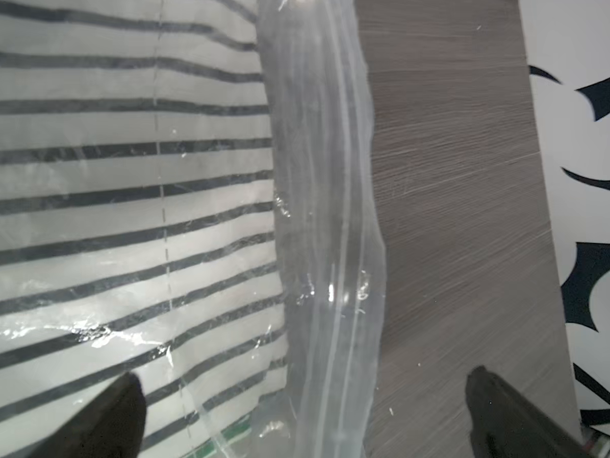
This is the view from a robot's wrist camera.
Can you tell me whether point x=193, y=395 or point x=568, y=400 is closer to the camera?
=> point x=193, y=395
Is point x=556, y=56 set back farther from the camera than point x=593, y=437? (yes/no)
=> no
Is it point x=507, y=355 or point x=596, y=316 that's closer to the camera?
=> point x=507, y=355
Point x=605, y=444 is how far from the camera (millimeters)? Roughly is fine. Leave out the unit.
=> 509
